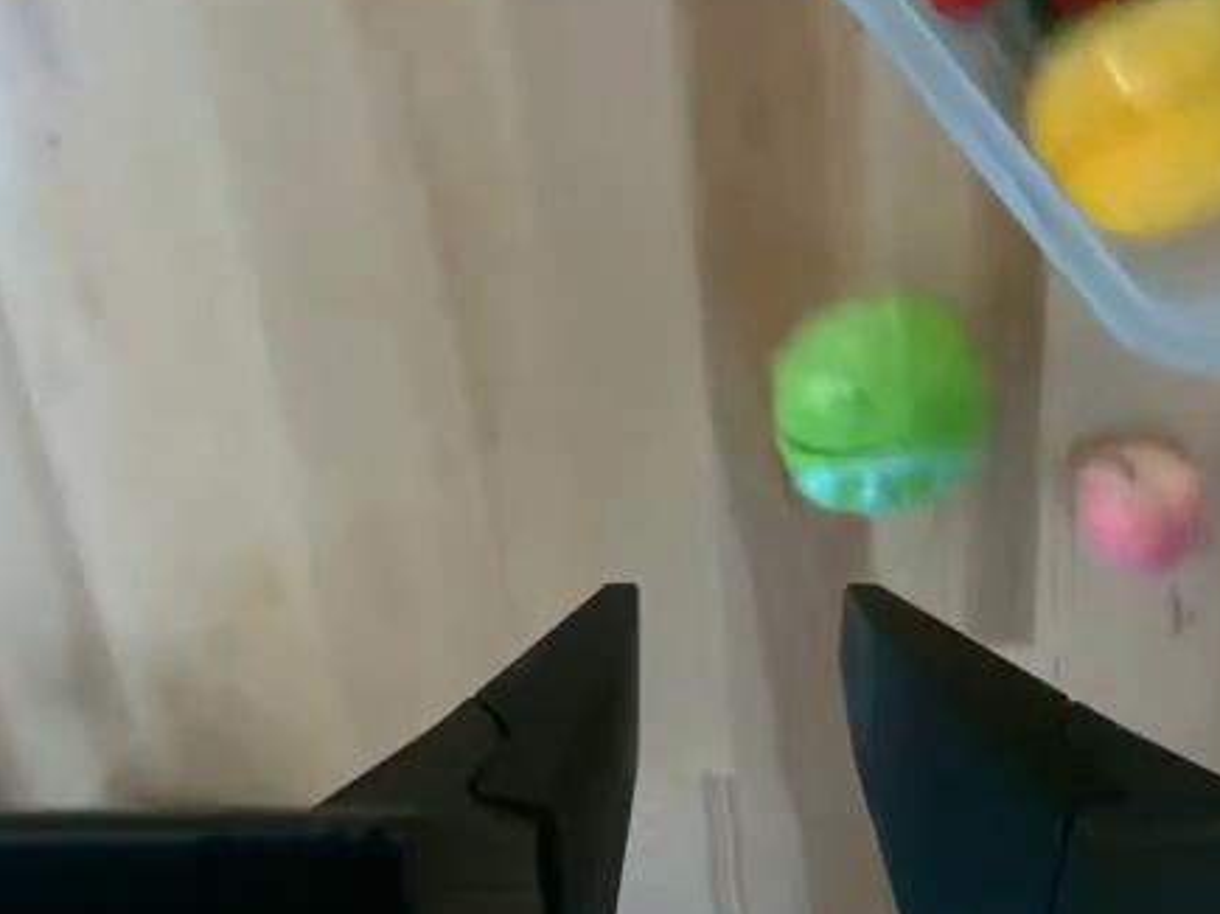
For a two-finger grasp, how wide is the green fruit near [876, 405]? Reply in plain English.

To fit around the green fruit near [876, 405], the fingers should spread 49 millimetres.

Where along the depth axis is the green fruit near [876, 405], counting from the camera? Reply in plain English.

The green fruit near [876, 405] has a depth from the camera of 204 millimetres.

